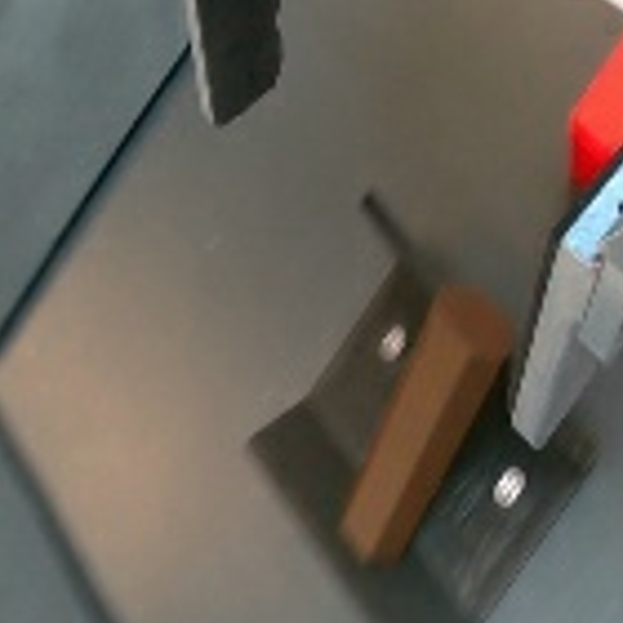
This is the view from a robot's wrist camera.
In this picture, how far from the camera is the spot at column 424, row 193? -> around 35.8 centimetres
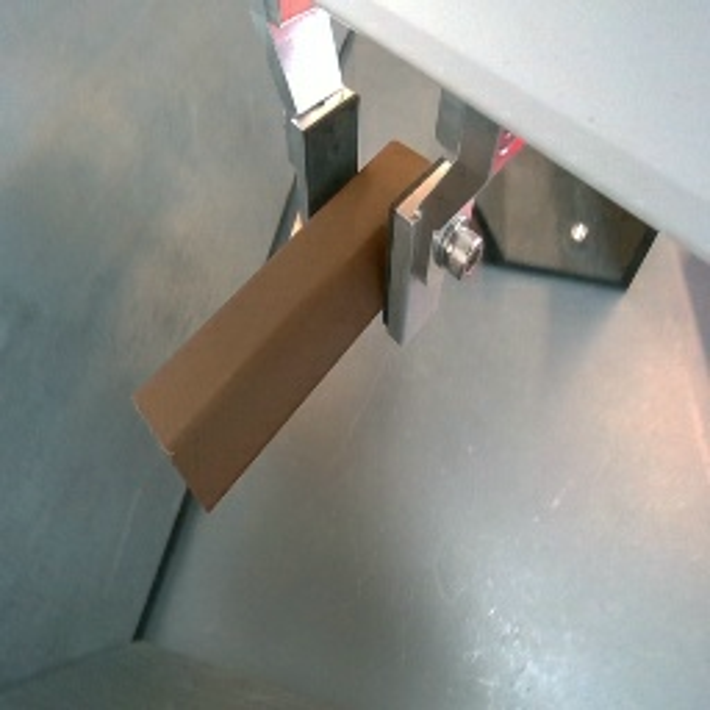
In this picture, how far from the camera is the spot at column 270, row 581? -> around 19.3 centimetres
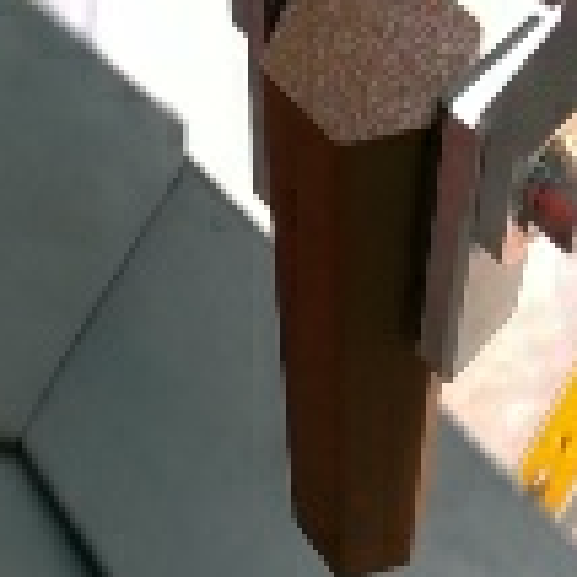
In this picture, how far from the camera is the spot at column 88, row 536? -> around 43.4 centimetres
